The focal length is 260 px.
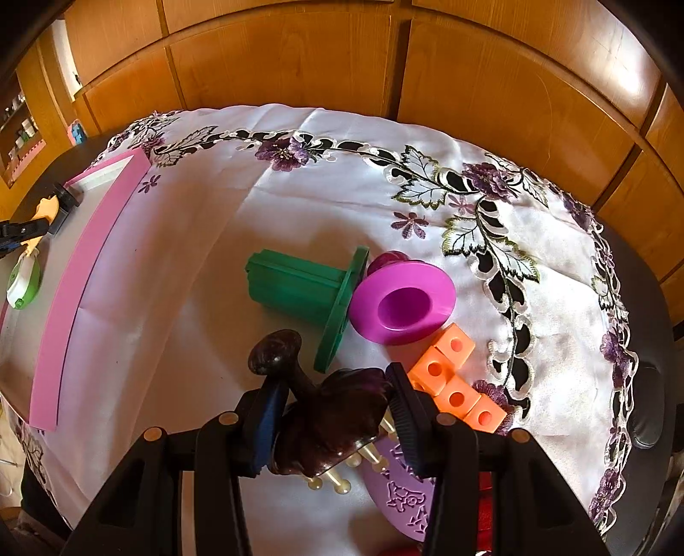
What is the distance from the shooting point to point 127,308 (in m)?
0.15

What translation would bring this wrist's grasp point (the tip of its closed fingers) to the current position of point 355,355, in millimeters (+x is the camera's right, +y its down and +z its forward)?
(10, -5, 16)

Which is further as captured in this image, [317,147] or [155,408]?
[317,147]

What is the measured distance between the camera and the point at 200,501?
41 millimetres

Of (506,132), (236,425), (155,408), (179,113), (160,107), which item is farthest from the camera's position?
(160,107)

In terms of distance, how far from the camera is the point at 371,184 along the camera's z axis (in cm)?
20.6

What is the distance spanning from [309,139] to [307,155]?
3.2 centimetres

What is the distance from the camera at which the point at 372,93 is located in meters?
0.28

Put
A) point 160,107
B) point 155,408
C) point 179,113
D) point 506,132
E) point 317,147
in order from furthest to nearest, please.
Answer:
point 160,107, point 179,113, point 506,132, point 317,147, point 155,408

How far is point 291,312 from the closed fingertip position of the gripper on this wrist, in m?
0.04

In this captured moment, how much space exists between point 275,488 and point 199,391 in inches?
2.70

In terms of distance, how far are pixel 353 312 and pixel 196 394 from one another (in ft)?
0.33

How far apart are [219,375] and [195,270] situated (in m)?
0.08

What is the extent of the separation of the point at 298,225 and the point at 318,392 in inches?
4.94

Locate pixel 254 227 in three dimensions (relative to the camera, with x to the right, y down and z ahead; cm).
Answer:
(-6.0, -5.2, 18.1)

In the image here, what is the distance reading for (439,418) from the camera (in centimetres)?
7.6

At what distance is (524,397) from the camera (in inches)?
5.18

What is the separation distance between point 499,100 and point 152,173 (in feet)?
1.43

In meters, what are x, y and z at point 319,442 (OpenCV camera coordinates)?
(-0.006, 0.050, 0.082)

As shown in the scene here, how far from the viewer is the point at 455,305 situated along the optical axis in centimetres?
16.1

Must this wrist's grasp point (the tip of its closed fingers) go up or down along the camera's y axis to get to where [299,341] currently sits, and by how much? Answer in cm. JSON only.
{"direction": "up", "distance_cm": 1.9}

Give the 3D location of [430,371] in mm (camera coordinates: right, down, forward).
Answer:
(48, 37, 124)

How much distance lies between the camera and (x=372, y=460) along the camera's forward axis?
0.321ft

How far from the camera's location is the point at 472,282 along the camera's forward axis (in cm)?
16.9

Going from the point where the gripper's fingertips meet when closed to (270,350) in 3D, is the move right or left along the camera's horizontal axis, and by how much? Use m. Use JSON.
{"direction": "left", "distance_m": 0.026}

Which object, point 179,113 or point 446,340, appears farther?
point 179,113
